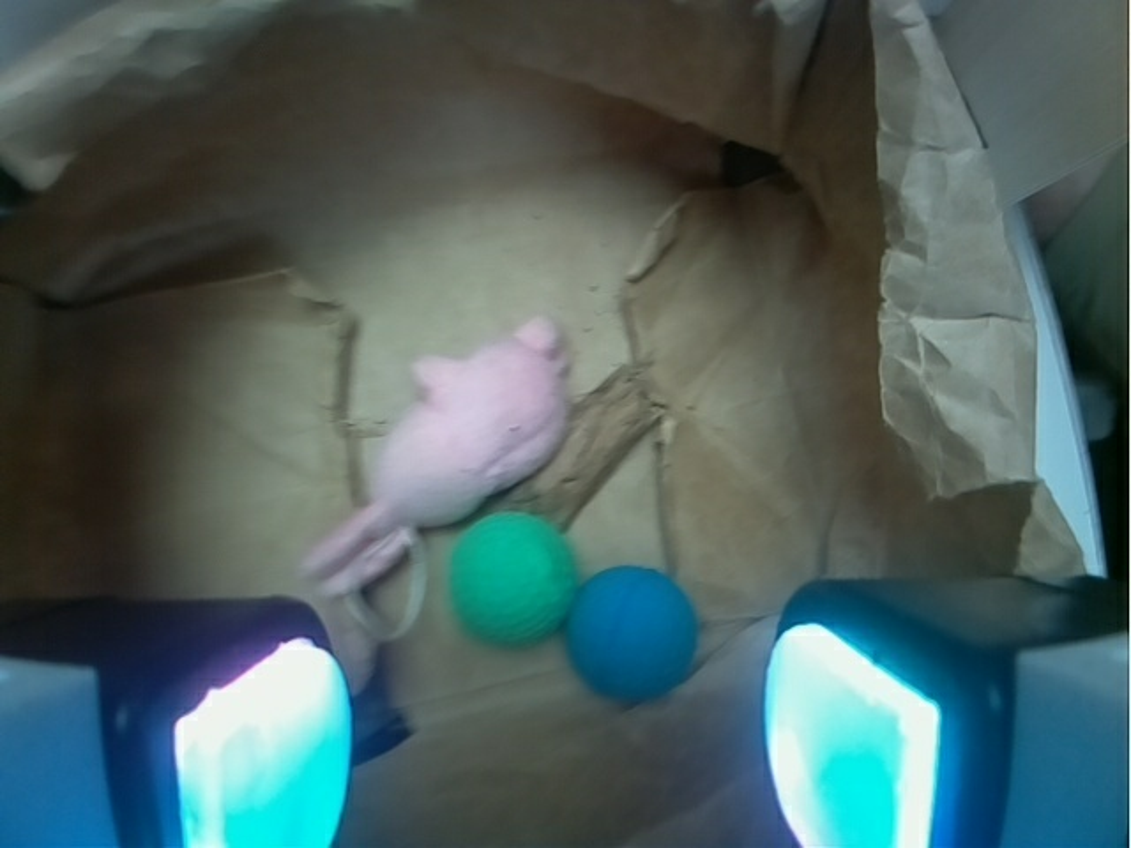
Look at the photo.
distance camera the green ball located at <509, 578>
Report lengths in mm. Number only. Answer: 165
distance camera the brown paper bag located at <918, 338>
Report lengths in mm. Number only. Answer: 113
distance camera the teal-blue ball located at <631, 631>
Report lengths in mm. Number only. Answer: 164
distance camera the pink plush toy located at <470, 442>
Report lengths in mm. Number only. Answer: 163
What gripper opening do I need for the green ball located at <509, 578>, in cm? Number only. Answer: 3.8
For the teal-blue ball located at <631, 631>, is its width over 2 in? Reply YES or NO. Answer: NO
